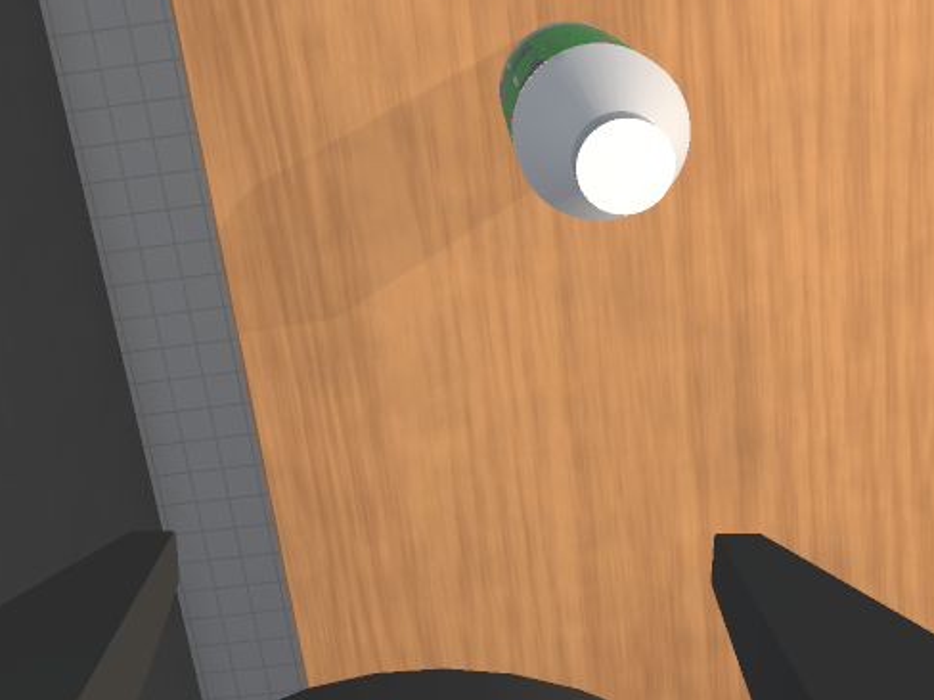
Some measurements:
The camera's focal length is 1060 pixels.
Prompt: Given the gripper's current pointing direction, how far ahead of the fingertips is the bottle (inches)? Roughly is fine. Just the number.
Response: 8

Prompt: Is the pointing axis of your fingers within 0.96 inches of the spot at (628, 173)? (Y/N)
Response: N

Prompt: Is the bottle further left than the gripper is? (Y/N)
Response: N

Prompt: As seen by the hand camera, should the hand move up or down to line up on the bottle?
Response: up

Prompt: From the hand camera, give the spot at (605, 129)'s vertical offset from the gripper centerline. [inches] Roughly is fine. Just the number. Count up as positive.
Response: 1

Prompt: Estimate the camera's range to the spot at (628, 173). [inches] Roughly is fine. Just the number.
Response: 13

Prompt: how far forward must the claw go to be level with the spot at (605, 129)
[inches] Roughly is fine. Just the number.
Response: 7

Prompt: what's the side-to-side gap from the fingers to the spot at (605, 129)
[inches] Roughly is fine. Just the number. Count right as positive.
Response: 2

